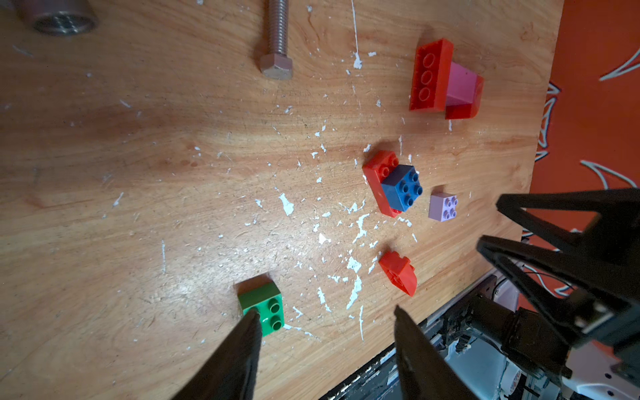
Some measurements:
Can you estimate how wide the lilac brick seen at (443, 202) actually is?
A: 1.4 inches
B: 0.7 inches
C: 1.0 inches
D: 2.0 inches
A: 1.4 inches
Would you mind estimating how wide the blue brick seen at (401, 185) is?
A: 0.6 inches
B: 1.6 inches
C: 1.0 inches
B: 1.6 inches
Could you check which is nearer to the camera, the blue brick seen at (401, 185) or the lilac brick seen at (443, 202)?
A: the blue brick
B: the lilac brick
A: the blue brick
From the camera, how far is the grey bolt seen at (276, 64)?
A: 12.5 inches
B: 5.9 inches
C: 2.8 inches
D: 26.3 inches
B: 5.9 inches
